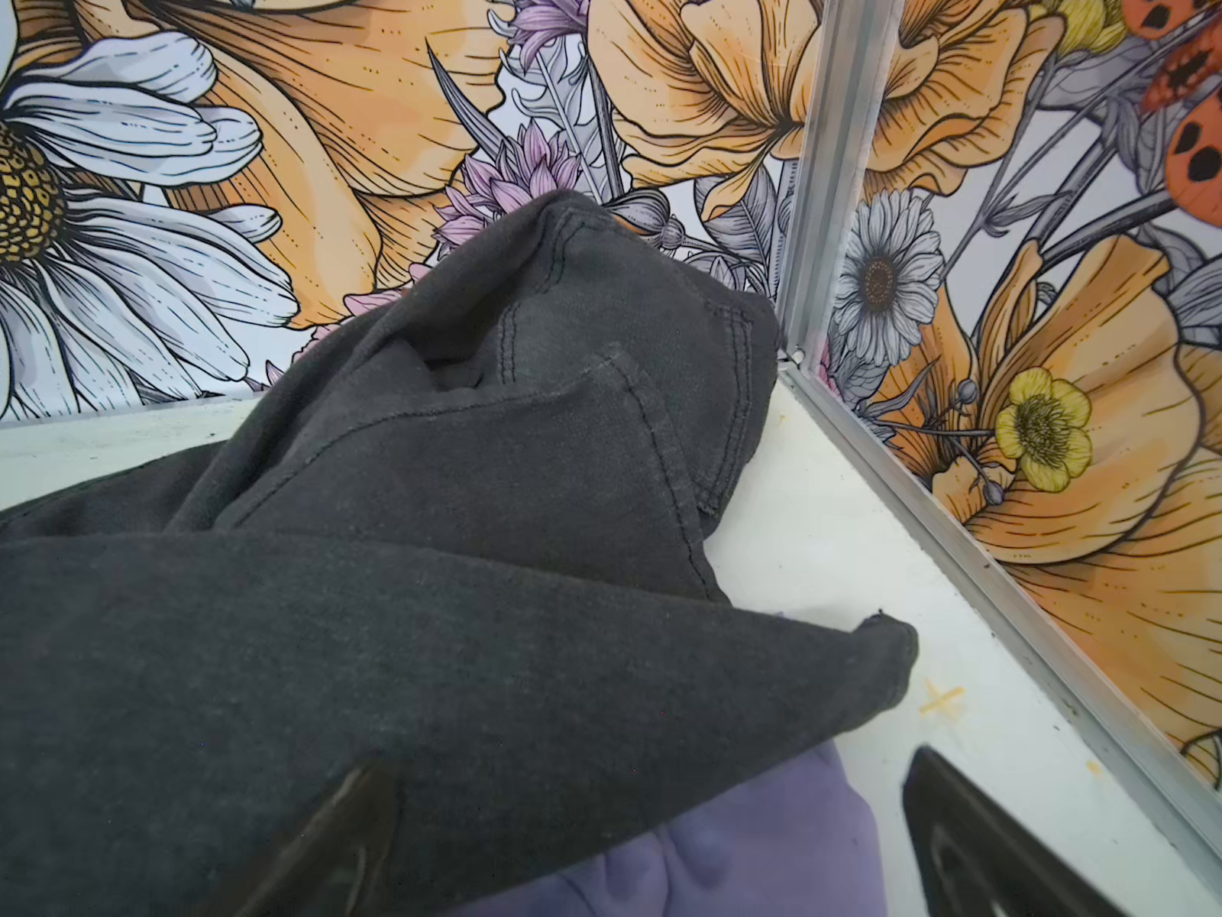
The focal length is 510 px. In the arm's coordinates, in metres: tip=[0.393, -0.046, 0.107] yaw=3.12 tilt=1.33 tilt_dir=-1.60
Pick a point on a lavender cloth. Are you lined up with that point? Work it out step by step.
Lavender cloth: at (777, 851)
Going straight down, the gripper lands at: (642, 891)
Gap right in the image: about 0.040 m
Gap up in the image: about 0.011 m
Image right, in the arm's axes = (cos(yaw), sin(yaw)) = (cos(3.12), sin(3.12)) = (-1.000, 0.022)
Image up, in the arm's axes = (-sin(yaw), cos(yaw)) = (-0.022, -1.000)
Move = gap right * image right + gap up * image up = 0.040 * (-1.000, 0.022) + 0.011 * (-0.022, -1.000) = (-0.040, -0.010) m
Target = tip + move = (0.393, -0.046) + (-0.040, -0.010) = (0.353, -0.056) m
Distance to move = sqrt((-0.040)^2 + (-0.010)^2) = 0.041 m
Lined up (within 0.02 m)? 0.041 >= 0.02, so no
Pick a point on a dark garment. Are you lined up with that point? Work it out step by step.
Dark garment: at (410, 581)
Going straight down, the gripper lands at: (642, 891)
Gap right in the image: about -0.051 m
Gap up in the image: about 0.034 m
Image right, in the arm's axes = (cos(yaw), sin(yaw)) = (cos(3.12), sin(3.12)) = (-1.000, 0.022)
Image up, in the arm's axes = (-sin(yaw), cos(yaw)) = (-0.022, -1.000)
Move = gap right * image right + gap up * image up = -0.051 * (-1.000, 0.022) + 0.034 * (-0.022, -1.000) = (0.050, -0.035) m
Target = tip + move = (0.393, -0.046) + (0.050, -0.035) = (0.443, -0.081) m
Distance to move = sqrt(0.050^2 + (-0.035)^2) = 0.061 m
Lined up (within 0.02 m)? 0.061 >= 0.02, so no
